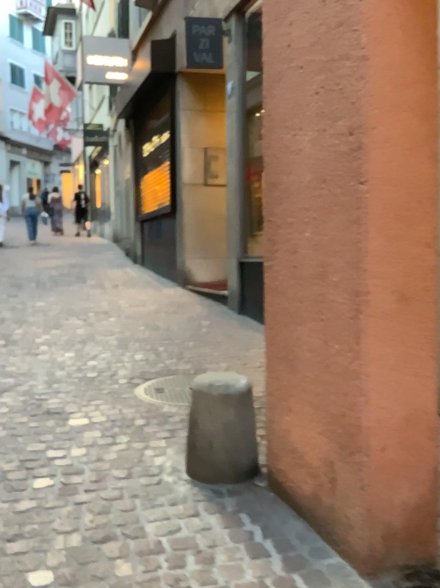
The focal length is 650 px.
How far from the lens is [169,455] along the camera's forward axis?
3.07m

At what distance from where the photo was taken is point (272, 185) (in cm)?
255

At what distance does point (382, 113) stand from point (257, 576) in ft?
5.02

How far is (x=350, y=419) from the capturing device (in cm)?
214

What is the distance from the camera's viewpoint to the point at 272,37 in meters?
2.48

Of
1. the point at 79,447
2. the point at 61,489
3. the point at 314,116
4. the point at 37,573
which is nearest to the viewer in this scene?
the point at 37,573

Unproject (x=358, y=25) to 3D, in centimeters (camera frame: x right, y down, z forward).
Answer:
(43, -83, 200)

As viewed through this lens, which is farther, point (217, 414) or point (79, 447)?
point (79, 447)

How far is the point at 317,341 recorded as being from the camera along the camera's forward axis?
7.75ft

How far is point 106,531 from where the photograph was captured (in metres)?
2.39

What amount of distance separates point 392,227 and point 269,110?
80 cm

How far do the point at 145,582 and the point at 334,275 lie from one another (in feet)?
3.80

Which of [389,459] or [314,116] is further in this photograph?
[314,116]

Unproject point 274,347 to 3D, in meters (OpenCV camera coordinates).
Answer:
(0.21, 0.21, 2.53)

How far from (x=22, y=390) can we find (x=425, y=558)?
275 centimetres

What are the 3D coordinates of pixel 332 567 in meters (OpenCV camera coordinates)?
(0.36, 0.89, 2.15)

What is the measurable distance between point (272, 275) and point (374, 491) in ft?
2.80

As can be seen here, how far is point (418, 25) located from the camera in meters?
2.03

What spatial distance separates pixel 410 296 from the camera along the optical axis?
6.72ft

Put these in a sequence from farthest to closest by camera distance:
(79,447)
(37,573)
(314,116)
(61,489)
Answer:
1. (79,447)
2. (61,489)
3. (314,116)
4. (37,573)

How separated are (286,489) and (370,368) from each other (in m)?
0.69

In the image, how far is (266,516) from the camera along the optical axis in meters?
2.51

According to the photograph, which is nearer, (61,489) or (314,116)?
(314,116)
